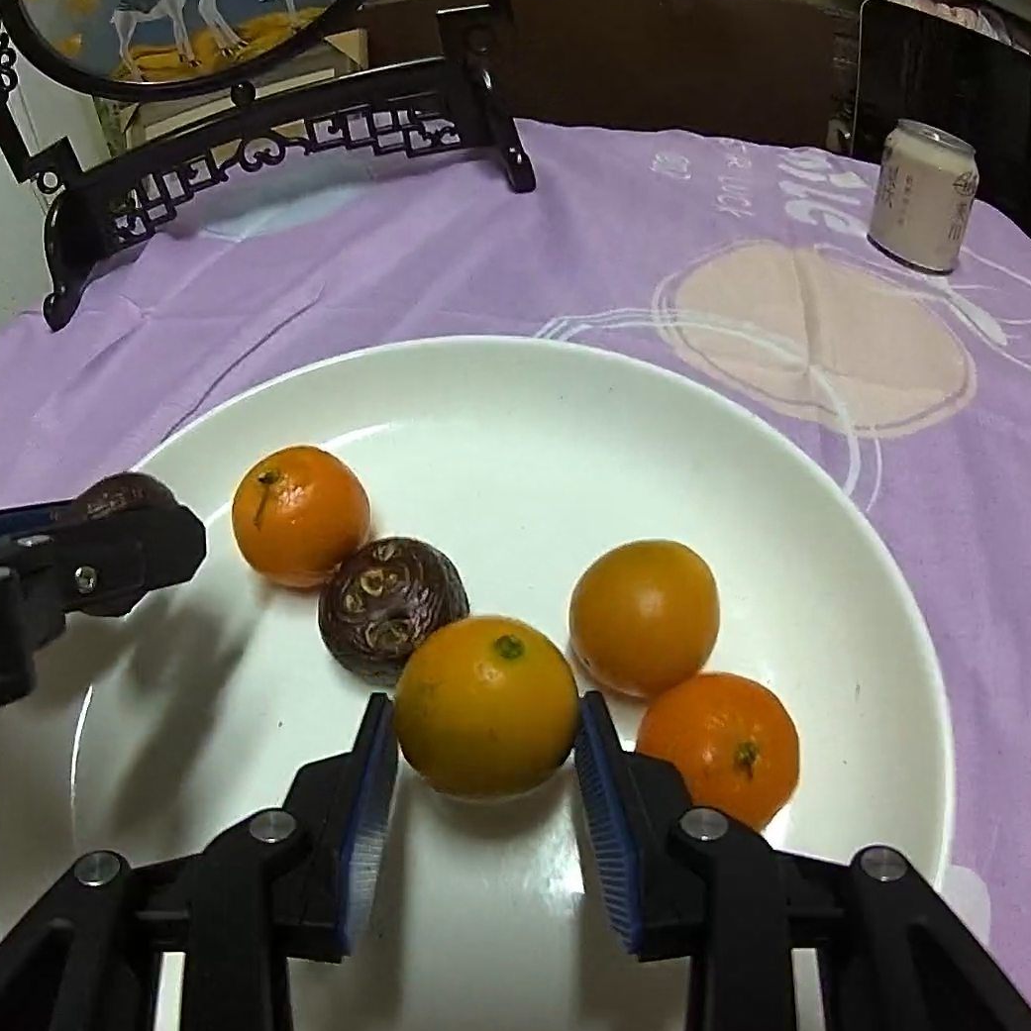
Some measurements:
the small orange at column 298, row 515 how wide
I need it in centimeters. 3.8 cm
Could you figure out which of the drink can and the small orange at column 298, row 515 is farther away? The drink can
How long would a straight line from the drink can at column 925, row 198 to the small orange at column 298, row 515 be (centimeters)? 37.3 cm
